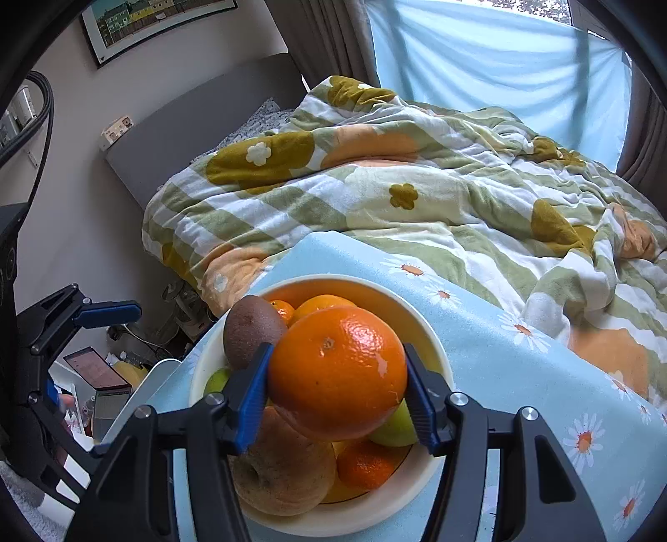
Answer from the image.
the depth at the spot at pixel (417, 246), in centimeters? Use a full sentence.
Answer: Measured from the camera, the spot at pixel (417, 246) is 44.4 cm away.
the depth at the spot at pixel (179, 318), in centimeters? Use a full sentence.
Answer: Measured from the camera, the spot at pixel (179, 318) is 103.8 cm away.
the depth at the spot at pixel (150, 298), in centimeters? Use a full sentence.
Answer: Measured from the camera, the spot at pixel (150, 298) is 95.5 cm away.
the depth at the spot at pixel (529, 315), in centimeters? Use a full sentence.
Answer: Measured from the camera, the spot at pixel (529, 315) is 28.6 cm away.
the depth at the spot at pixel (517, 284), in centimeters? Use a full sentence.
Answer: Measured from the camera, the spot at pixel (517, 284) is 36.5 cm away.
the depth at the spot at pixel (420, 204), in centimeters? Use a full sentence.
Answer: Measured from the camera, the spot at pixel (420, 204) is 51.3 cm away.
